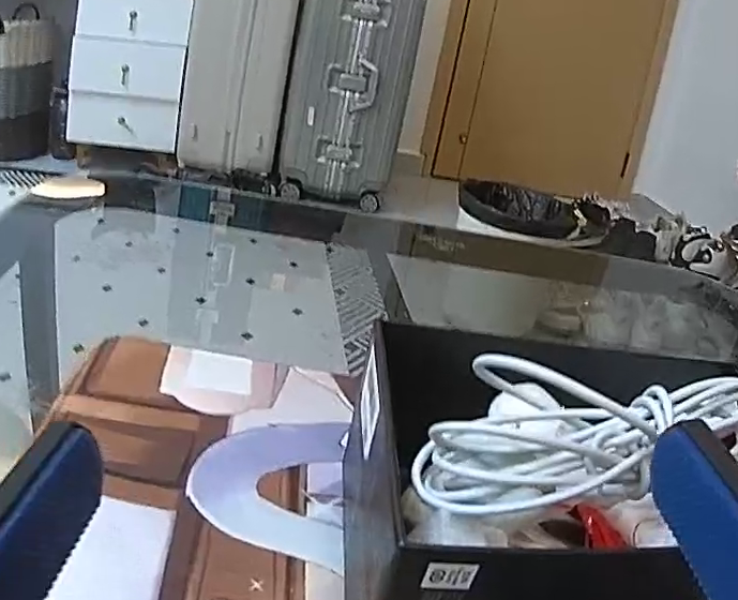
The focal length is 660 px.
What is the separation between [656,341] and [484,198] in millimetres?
930

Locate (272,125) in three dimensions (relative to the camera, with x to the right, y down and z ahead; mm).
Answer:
(-279, -497, 1834)

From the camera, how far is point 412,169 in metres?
2.455

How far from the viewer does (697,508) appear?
0.310 ft

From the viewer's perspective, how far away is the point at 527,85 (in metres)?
2.362

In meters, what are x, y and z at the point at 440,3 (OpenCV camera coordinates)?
(0.256, -1.052, 2.174)

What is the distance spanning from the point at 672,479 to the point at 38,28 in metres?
2.082

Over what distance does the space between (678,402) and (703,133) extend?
2392mm

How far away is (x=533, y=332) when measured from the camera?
1.502 ft

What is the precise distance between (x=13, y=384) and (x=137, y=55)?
166.7 cm

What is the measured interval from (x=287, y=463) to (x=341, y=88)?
1.650 m

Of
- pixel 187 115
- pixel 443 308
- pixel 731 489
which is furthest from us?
pixel 187 115

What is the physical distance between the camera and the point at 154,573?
0.206 metres

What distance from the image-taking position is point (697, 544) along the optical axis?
0.093 meters

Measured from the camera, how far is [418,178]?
2.364m

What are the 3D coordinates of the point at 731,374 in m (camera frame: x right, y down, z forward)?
(0.167, 0.038, 0.272)

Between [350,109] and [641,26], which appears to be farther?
[641,26]

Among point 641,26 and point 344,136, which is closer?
point 344,136

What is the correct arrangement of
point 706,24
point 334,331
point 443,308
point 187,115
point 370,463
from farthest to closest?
point 706,24 → point 187,115 → point 443,308 → point 334,331 → point 370,463

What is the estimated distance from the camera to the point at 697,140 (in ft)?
7.269

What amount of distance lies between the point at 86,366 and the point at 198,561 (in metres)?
0.132

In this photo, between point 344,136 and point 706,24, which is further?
point 706,24

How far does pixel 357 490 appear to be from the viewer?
23.0cm
